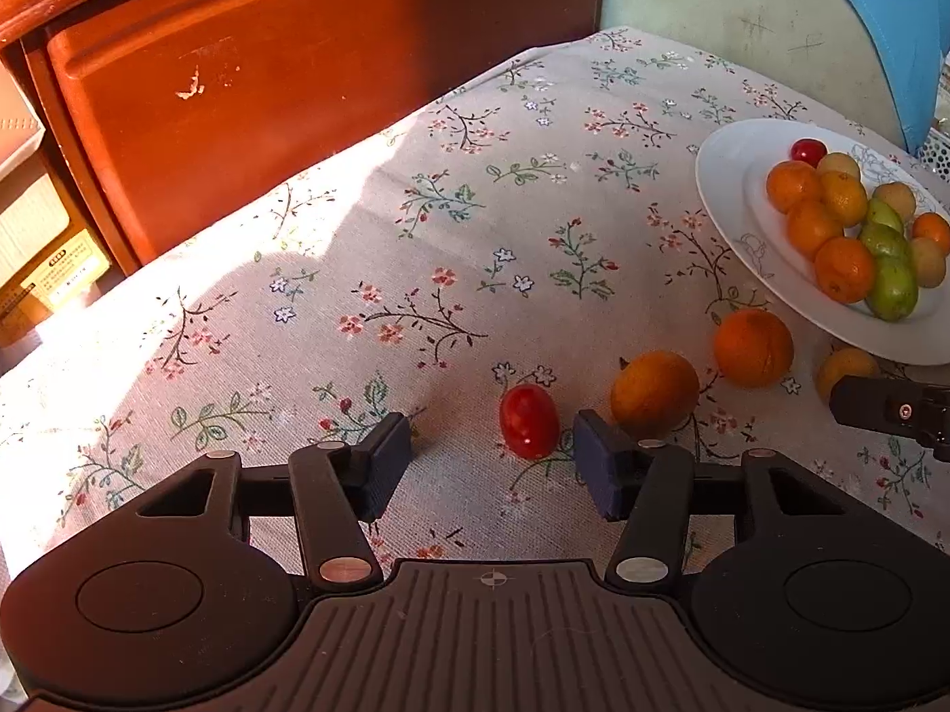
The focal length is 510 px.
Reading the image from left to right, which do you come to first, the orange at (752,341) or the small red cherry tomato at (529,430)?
the small red cherry tomato

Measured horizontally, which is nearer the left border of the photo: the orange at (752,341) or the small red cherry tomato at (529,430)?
the small red cherry tomato

